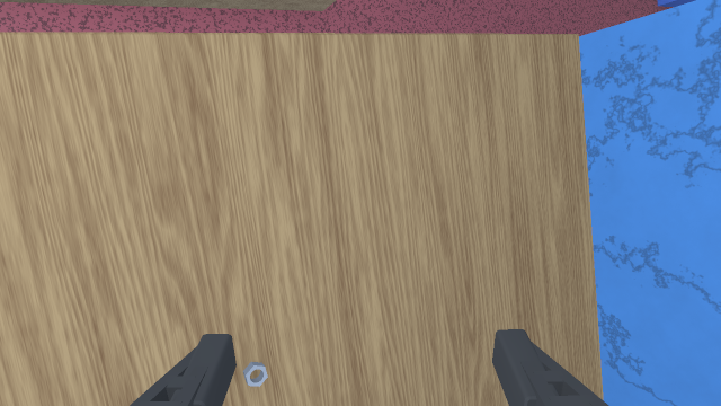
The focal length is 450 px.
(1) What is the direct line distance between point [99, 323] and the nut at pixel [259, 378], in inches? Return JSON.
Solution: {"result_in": 4.9}
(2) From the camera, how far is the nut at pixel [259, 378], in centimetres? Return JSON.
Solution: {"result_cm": 35.7}
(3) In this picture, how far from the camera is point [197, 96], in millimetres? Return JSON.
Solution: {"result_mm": 329}
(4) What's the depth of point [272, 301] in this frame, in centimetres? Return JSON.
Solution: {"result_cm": 36.3}
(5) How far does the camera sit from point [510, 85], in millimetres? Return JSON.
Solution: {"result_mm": 480}
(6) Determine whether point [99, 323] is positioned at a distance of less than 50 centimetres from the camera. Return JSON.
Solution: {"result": true}
